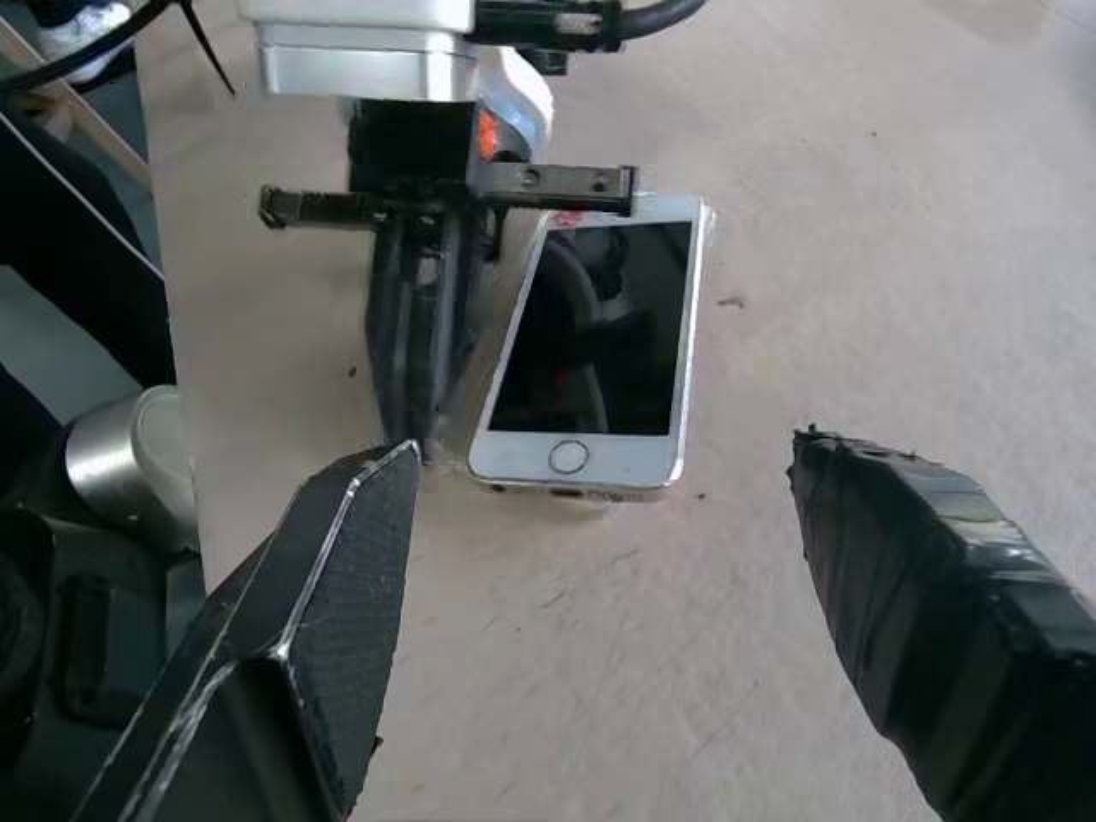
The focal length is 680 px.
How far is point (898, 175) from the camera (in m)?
0.251
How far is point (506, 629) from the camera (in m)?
0.178
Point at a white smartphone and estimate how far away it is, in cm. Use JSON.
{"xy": [584, 418], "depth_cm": 19.0}
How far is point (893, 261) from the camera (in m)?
0.228
